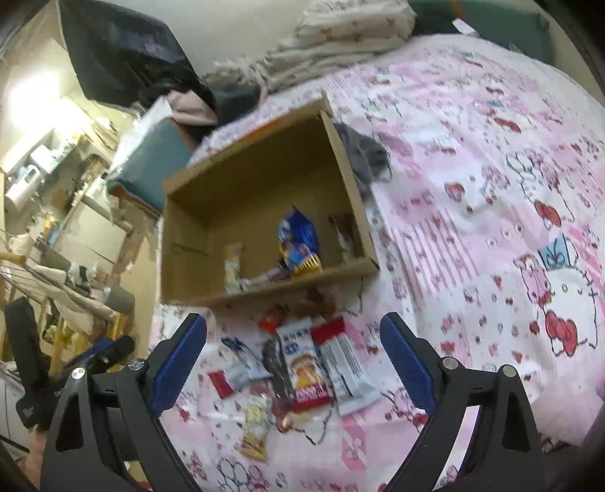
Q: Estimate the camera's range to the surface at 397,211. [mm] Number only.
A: 296
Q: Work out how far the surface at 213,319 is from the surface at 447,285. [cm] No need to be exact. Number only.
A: 34
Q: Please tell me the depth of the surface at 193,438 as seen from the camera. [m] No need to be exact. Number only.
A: 0.23
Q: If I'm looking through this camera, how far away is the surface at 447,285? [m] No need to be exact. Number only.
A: 0.21
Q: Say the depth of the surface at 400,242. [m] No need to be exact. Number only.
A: 0.27
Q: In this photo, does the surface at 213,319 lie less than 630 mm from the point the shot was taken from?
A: yep
